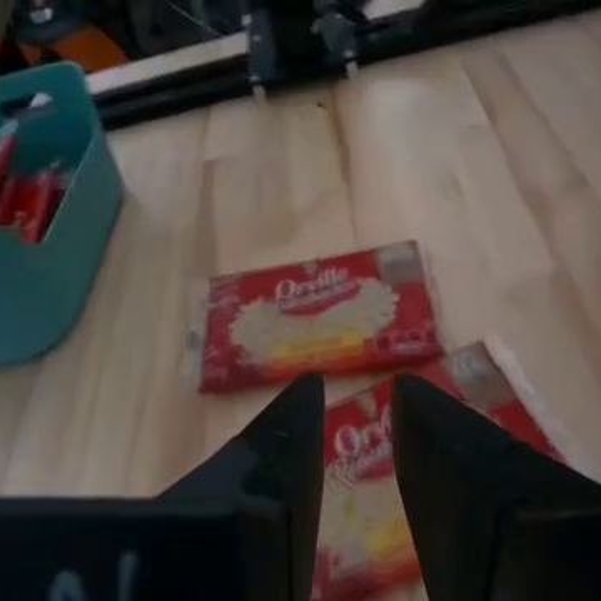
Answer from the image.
claw tip to the basket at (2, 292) distance (millimetres) = 345
fingertip-to-red popcorn bag at (333, 316) distance (millimetres) = 255
